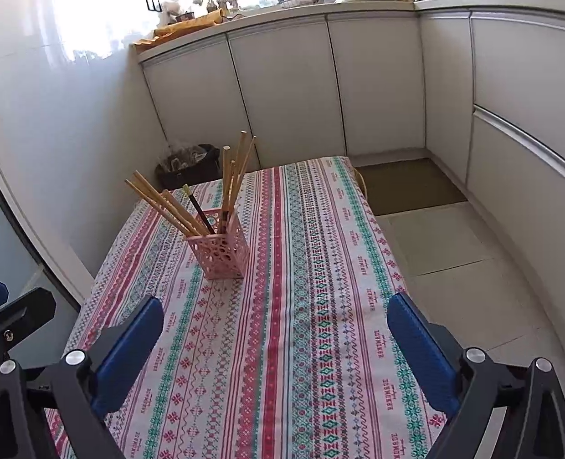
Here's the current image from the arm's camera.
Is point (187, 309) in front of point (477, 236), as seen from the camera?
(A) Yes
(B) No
A
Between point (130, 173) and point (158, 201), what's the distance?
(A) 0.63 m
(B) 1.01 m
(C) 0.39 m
A
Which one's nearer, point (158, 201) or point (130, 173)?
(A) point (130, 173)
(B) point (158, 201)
B
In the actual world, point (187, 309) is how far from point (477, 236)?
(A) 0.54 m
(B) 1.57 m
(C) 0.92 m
C
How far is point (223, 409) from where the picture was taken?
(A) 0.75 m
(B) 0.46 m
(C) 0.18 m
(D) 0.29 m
D
